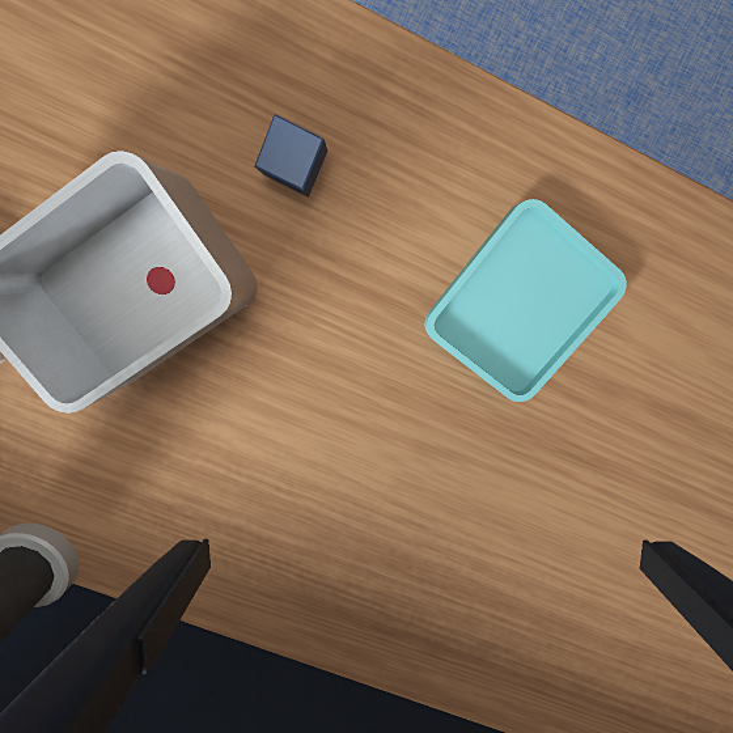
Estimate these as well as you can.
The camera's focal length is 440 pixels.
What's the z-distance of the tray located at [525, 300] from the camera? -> 41.0 centimeters
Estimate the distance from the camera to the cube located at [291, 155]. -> 34.3 centimeters
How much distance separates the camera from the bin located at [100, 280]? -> 40.1 centimeters
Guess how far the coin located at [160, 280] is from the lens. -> 40.0 centimeters
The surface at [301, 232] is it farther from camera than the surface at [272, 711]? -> No
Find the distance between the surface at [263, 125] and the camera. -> 37.5 centimeters
